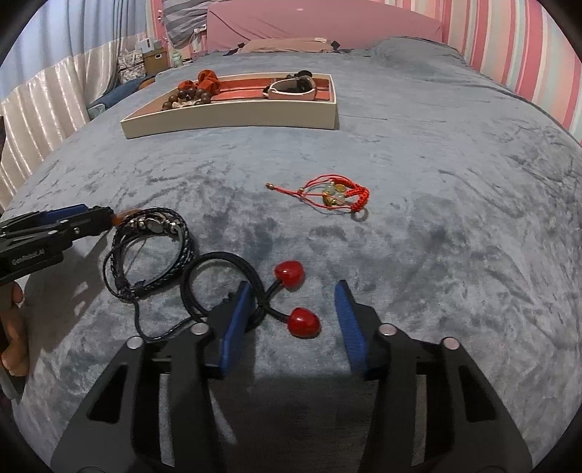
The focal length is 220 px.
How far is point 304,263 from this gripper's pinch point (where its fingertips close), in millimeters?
19

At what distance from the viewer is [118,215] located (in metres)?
0.154

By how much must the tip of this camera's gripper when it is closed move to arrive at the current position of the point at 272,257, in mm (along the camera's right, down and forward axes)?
(-12, -21, 5)

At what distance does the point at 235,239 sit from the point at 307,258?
1.84 inches

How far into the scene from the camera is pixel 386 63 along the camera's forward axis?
877mm

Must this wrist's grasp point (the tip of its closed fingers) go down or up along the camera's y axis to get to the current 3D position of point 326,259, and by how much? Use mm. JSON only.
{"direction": "up", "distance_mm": 20}

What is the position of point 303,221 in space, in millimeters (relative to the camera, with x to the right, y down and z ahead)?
(9, -7, 151)

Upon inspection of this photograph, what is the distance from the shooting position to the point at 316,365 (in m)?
0.093

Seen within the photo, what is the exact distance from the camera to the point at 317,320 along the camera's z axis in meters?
0.103

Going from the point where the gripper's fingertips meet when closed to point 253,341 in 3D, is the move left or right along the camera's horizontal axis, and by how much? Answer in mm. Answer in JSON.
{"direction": "left", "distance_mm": 20}

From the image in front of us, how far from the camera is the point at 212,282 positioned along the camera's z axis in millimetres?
122

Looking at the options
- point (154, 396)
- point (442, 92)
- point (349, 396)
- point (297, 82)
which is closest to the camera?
point (154, 396)

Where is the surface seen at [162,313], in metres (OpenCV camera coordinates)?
(-0.073, 0.046, 0.107)

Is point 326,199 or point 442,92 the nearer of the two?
point 326,199

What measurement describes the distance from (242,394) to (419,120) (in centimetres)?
40.6

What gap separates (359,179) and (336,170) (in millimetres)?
22

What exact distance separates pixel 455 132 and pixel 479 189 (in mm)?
157

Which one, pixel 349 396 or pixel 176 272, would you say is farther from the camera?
pixel 176 272

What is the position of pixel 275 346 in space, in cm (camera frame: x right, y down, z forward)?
(-0.8, 5.6, 9.9)

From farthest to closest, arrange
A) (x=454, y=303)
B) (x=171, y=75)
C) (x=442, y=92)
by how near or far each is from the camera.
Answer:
(x=171, y=75) > (x=442, y=92) > (x=454, y=303)

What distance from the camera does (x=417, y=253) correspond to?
134 mm

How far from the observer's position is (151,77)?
1.364 meters

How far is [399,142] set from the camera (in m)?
0.229

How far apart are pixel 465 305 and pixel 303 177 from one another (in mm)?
156

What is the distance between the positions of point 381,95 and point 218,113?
1.147 feet

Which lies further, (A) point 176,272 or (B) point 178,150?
(B) point 178,150

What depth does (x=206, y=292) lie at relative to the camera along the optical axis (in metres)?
0.117
